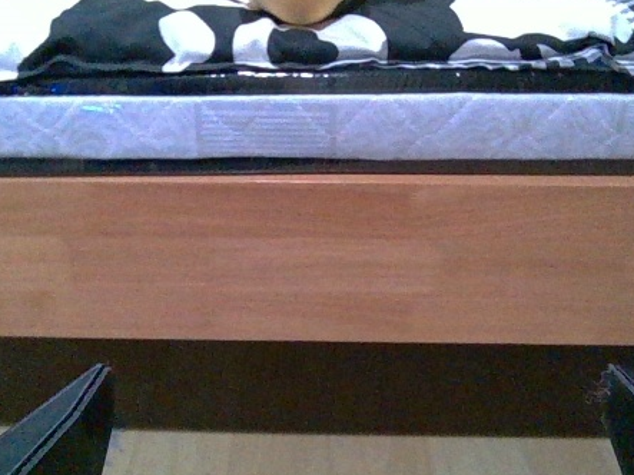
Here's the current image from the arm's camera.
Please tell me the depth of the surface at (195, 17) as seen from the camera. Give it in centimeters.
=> 47.1 cm
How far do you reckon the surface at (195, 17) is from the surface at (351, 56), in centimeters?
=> 13.2 cm
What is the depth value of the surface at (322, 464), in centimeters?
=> 71.4 cm
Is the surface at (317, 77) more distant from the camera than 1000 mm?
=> no
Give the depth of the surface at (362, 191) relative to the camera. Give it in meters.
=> 0.463 m
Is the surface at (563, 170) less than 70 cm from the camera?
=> yes
